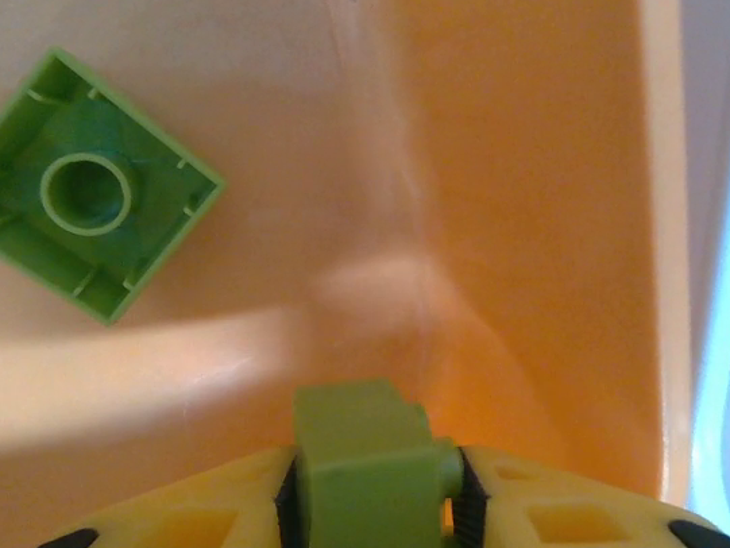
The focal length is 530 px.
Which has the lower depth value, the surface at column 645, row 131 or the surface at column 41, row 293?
The surface at column 645, row 131
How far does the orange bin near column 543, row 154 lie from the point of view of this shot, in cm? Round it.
8 cm
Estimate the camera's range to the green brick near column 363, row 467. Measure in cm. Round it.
7 cm
